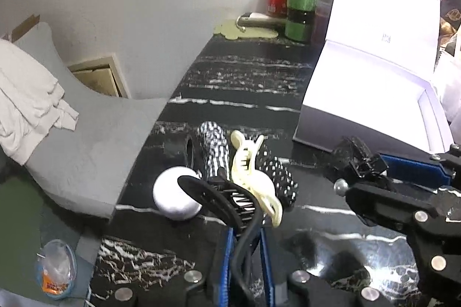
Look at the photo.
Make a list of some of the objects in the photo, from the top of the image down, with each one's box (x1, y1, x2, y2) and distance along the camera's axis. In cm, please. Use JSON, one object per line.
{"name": "green jar", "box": [285, 9, 315, 43], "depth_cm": 43.6}
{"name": "black polka dot scrunchie", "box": [255, 143, 298, 210], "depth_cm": 22.4}
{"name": "silver ball", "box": [334, 179, 349, 197], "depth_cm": 12.8}

